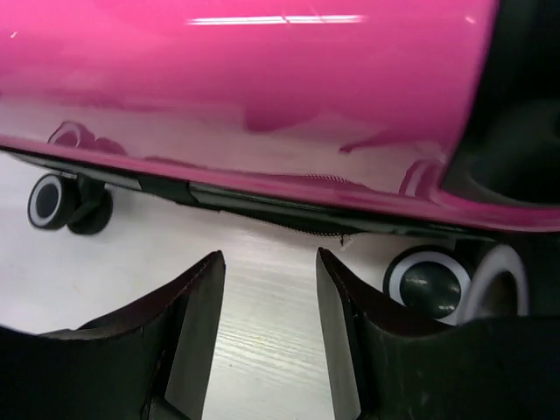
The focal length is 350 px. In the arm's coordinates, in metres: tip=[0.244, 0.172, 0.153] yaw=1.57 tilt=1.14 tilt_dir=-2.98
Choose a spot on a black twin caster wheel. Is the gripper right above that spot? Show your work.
Black twin caster wheel: pixel (79, 203)
Going straight down, the gripper lands at: (330, 274)
Gap right in the picture ~ -0.225 m
Gap up in the picture ~ 0.068 m
Picture right, in the arm's axes = (cos(yaw), sin(yaw)) = (cos(1.57), sin(1.57)) = (0.001, 1.000)
Picture up, in the arm's axes = (-sin(yaw), cos(yaw)) = (-1.000, 0.001)
Move = gap right * picture right + gap up * picture up = -0.225 * (0.001, 1.000) + 0.068 * (-1.000, 0.001) = (-0.068, -0.225) m
Goal = tip + move = (0.244, 0.172) + (-0.068, -0.225) = (0.176, -0.053) m
Length of the move = sqrt((-0.068)**2 + (-0.225)**2) = 0.235 m
Lined up (within 0.02 m)? 0.235 >= 0.02, so no
